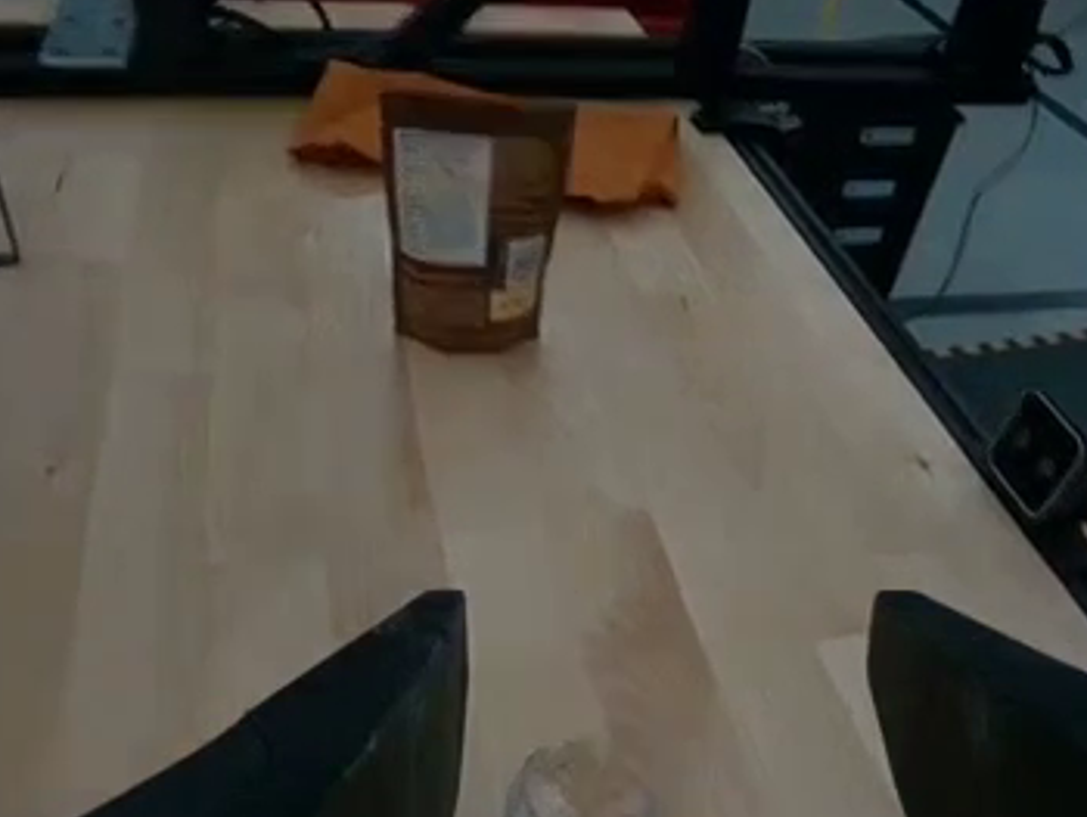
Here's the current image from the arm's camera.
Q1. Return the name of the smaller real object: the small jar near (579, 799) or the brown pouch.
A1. The small jar.

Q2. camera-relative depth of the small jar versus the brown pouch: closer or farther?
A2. Closer.

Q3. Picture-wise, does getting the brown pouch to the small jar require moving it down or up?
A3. Down.

